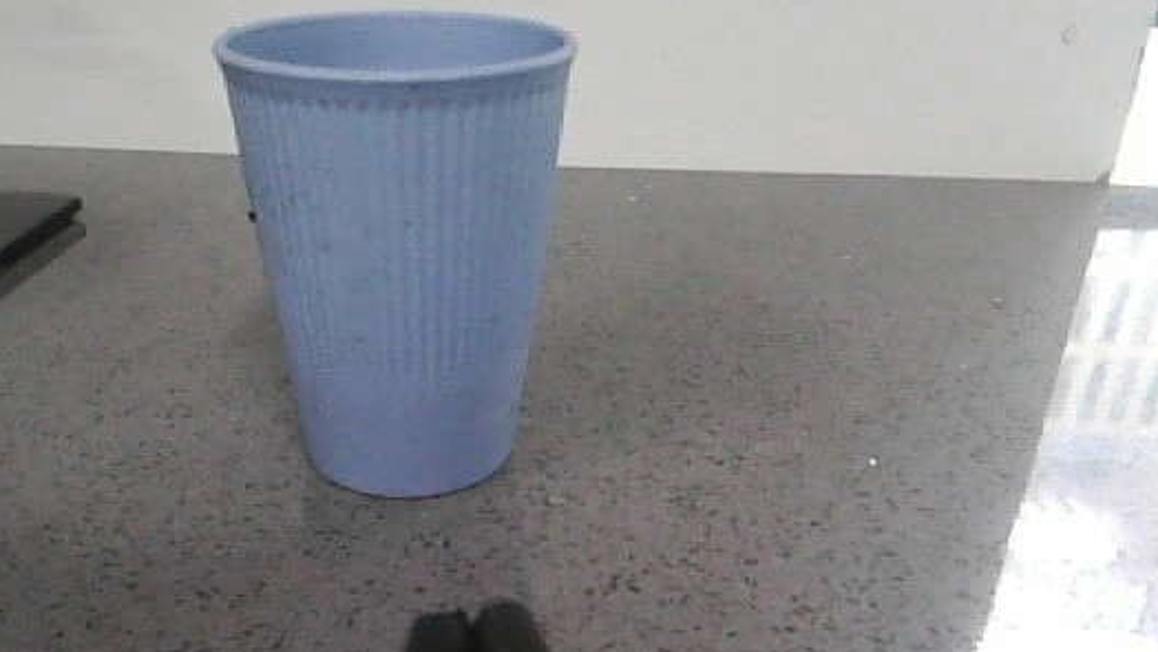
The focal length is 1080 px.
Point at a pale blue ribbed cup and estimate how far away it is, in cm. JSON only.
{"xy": [396, 253], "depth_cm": 23.3}
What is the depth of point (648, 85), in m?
0.538
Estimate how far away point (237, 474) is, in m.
0.288
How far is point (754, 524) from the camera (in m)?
0.268
